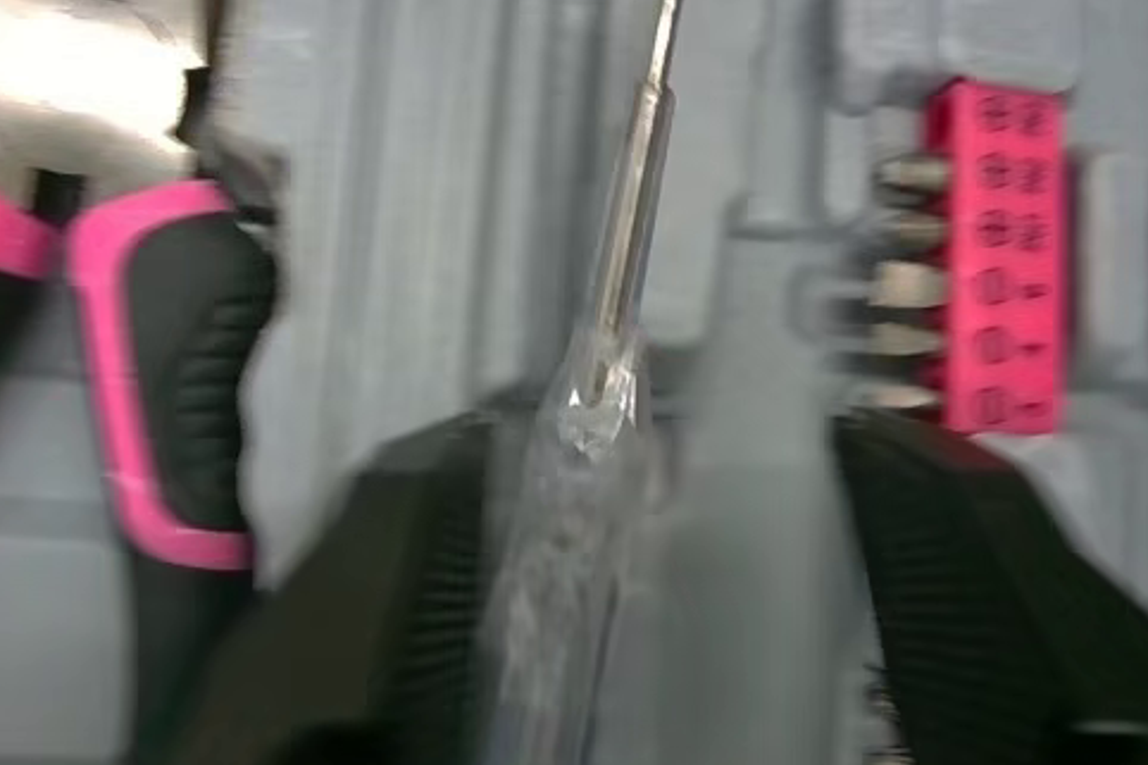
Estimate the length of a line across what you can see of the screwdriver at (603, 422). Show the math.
Actual span ~ 1.1 cm
Endpoints: (542, 410), (649, 431)
Apparent span = sqrt((649 - 542)**2 + (431 - 410)**2) = 109 px
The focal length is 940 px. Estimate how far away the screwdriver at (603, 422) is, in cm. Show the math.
Depth = focal length * actual span / apparent span = 940 * 1.1 / 109 = 9.5 cm
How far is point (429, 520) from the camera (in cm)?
7.3
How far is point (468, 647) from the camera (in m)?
0.085
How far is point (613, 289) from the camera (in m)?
0.113
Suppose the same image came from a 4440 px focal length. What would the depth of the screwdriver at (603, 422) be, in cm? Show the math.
Depth = focal length * actual span / apparent span = 4440 * 1.1 / 109 = 44.8 cm
